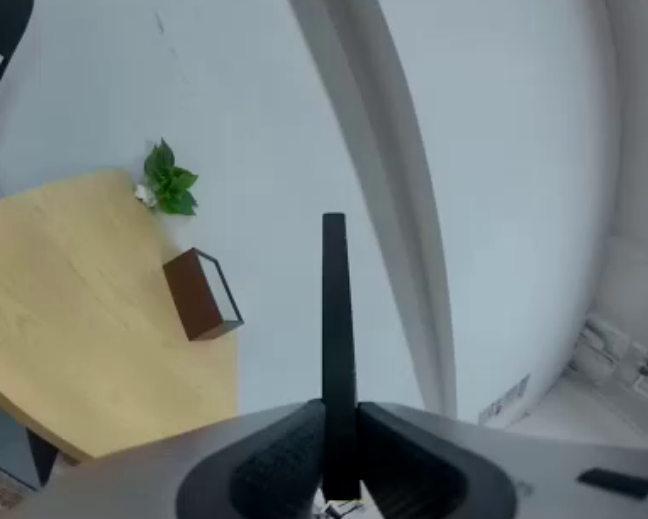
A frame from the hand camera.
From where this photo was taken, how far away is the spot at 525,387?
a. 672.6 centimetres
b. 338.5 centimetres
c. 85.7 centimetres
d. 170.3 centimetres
d
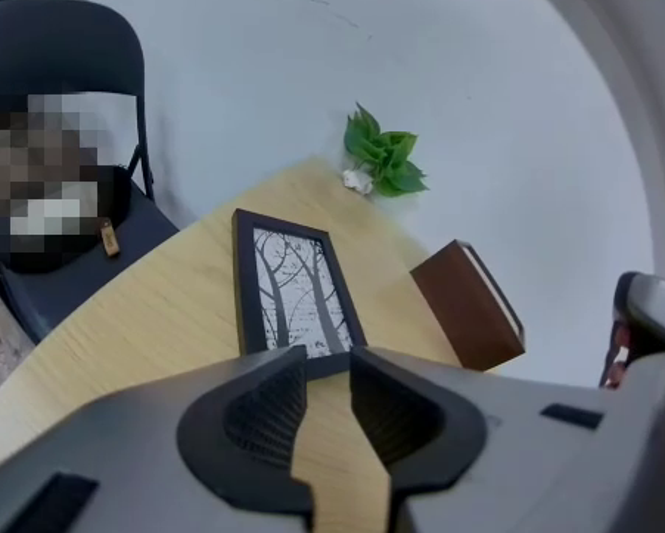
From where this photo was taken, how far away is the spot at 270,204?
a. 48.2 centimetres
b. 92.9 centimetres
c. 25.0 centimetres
c
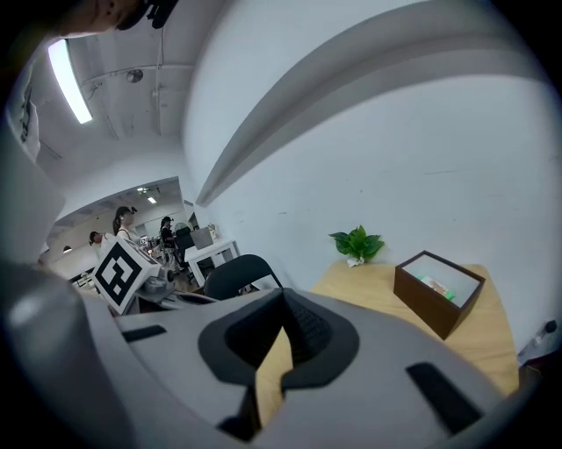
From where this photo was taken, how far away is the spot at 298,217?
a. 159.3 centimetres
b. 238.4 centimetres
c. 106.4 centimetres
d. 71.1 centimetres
d
